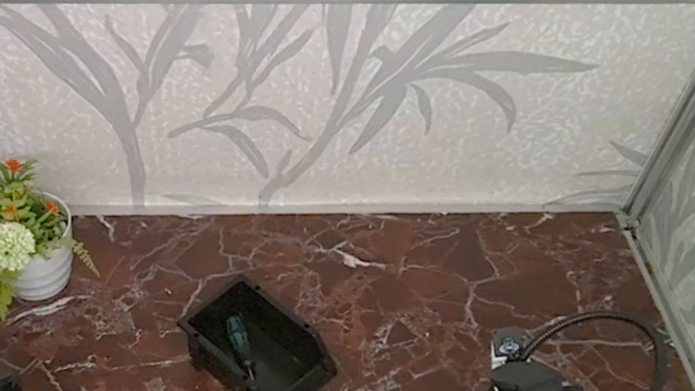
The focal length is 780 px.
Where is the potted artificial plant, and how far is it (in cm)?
(21, 231), 99.0 cm
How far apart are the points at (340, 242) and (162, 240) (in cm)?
27.6
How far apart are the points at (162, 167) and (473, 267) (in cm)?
50.1
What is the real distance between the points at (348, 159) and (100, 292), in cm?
43.5
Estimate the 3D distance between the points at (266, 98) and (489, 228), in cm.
41.0
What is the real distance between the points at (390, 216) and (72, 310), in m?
0.516
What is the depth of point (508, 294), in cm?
114.3
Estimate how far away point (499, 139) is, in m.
1.186
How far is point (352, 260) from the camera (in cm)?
118.1
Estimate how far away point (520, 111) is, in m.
1.147
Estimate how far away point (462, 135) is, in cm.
117.9
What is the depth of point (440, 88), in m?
1.114
